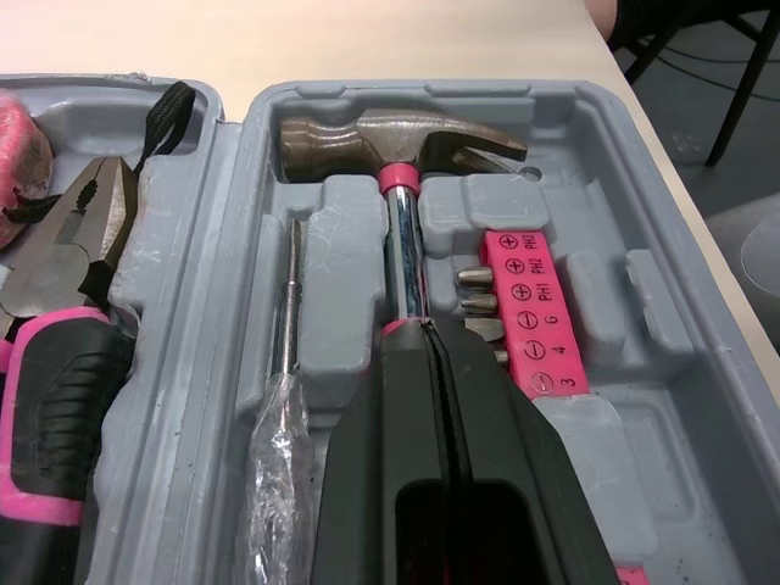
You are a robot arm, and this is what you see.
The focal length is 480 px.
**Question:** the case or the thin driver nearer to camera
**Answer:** the thin driver

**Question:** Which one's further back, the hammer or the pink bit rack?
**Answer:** the hammer

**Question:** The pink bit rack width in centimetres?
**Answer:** approx. 1.6 centimeters

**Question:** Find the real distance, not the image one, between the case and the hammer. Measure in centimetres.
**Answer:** approx. 6.9 centimeters

